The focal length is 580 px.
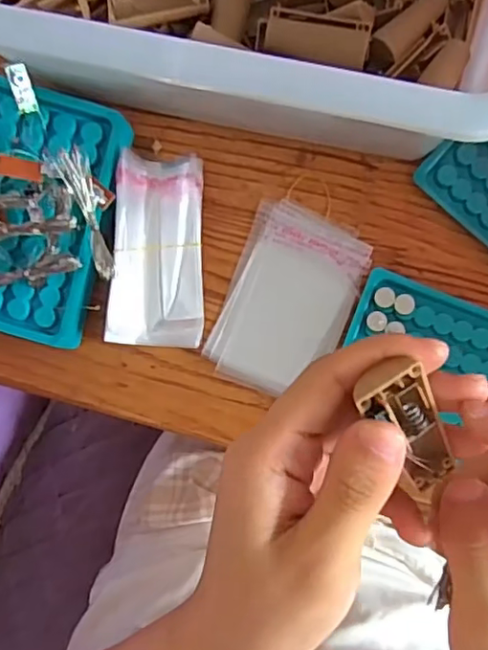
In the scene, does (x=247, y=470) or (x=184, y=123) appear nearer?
(x=247, y=470)

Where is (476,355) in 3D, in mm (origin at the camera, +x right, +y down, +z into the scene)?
(133, 18, 324)

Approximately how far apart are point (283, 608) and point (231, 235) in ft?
0.786

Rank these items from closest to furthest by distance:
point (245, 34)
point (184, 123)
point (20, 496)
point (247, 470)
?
point (247, 470) < point (245, 34) < point (184, 123) < point (20, 496)

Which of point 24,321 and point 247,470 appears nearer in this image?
point 247,470

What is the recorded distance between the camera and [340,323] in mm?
341

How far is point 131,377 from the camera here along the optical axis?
36.0 centimetres

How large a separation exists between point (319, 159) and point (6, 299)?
19.5 centimetres

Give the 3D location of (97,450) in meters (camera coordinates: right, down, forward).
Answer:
(-0.118, 0.104, 0.476)

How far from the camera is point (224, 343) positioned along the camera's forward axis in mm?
352

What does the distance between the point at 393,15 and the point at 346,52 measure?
0.130ft

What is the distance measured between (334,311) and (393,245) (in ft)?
0.167

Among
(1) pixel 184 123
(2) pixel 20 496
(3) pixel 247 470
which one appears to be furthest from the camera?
(2) pixel 20 496

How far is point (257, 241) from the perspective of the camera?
0.354 meters

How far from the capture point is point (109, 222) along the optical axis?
345mm

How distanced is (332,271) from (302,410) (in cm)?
18.5

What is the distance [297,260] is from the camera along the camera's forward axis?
350 millimetres

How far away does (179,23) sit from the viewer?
1.077 ft

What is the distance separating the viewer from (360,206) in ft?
1.147

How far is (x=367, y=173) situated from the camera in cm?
35.0

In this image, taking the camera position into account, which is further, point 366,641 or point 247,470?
point 366,641

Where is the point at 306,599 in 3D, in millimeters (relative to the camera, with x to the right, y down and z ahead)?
(19, 81, 161)

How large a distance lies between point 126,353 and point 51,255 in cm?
6.9
